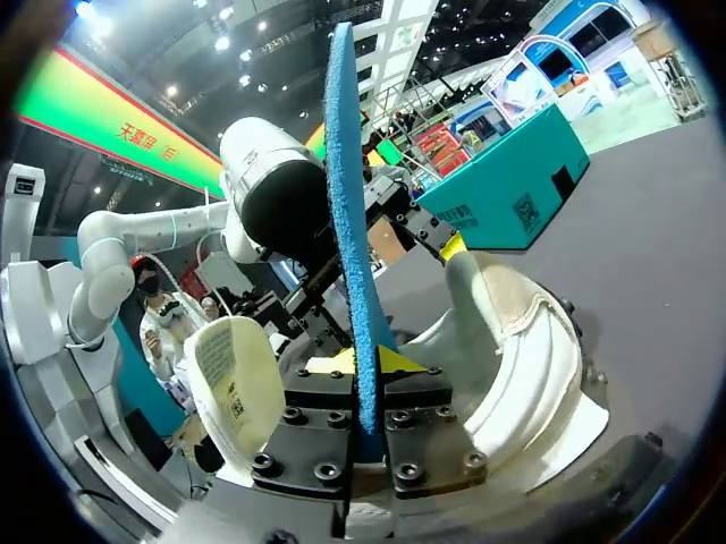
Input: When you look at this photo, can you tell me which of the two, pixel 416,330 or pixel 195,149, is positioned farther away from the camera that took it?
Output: pixel 195,149
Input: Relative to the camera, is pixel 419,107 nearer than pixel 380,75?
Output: no
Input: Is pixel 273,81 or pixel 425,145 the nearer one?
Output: pixel 273,81
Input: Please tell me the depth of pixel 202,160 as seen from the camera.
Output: 4.77 m
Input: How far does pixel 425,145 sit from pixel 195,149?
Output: 6.67 m
